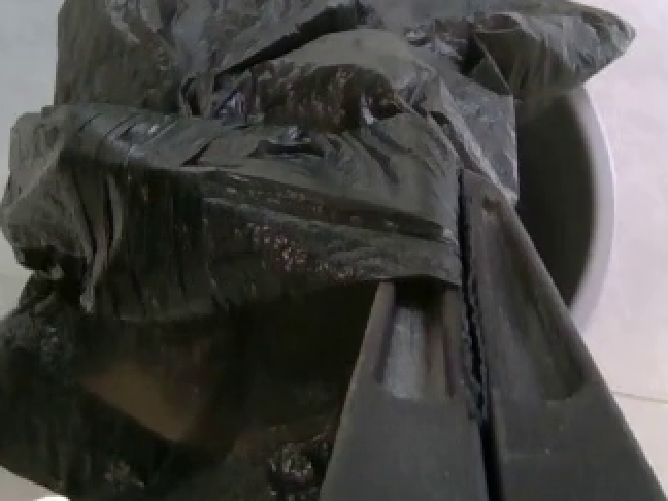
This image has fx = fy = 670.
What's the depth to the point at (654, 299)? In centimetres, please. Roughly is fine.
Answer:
52cm
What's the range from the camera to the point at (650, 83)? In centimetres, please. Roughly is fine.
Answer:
56cm
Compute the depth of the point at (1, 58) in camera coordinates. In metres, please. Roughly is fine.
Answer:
0.67m
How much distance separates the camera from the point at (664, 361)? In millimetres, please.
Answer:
513mm
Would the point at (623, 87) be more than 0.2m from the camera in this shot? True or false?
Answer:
true
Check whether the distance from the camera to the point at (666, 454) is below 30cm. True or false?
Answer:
false
